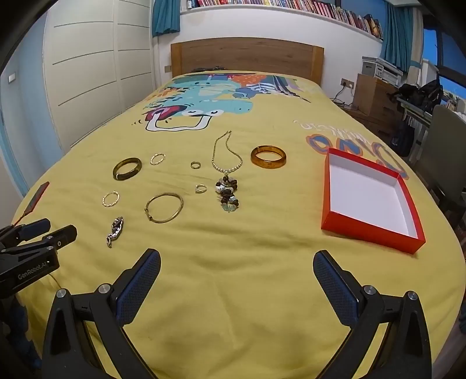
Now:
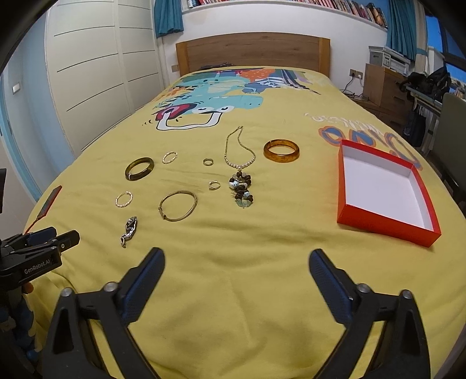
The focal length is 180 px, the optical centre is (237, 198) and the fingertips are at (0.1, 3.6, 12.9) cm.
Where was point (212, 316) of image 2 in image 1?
[199, 318]
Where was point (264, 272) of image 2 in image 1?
[250, 275]
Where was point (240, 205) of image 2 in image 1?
[225, 209]
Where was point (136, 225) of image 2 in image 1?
[122, 225]
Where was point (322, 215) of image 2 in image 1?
[307, 220]
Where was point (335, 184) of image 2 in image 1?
[321, 191]
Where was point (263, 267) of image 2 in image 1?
[248, 271]
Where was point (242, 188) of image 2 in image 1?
[228, 192]
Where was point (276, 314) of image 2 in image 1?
[264, 317]
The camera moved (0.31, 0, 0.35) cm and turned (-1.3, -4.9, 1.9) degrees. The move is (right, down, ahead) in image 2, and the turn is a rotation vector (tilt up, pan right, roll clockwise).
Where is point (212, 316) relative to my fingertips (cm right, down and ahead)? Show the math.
Match in image 1: (199, 318)
Lens distortion: too large to triangulate
Estimated depth: about 15.7 cm
Right of the camera: about -2.5 cm
Down from the camera: about 12.2 cm
Offset = (right, down, depth) - fingertips = (-2.5, 12.2, 15.7) - (0.1, 3.6, 12.9) = (-2.6, 8.6, 2.8) cm
If I closed now, would that point be between the fingertips? no
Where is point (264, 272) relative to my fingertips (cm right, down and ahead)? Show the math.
Match in image 1: (250, 275)
Lens distortion: small
With the camera's turn undone = (250, 275) rotated by (1.3, 4.9, -1.9) degrees = (268, 270)
Shift in x = 268 - 264 = 4 px, too small to triangulate
Estimated depth: about 19.1 cm
Right of the camera: about 3.1 cm
Down from the camera: about 8.3 cm
Offset = (right, down, depth) - fingertips = (3.1, 8.3, 19.1) - (0.1, 3.6, 12.9) = (3.0, 4.7, 6.2) cm
If I closed now, would that point be between the fingertips? no
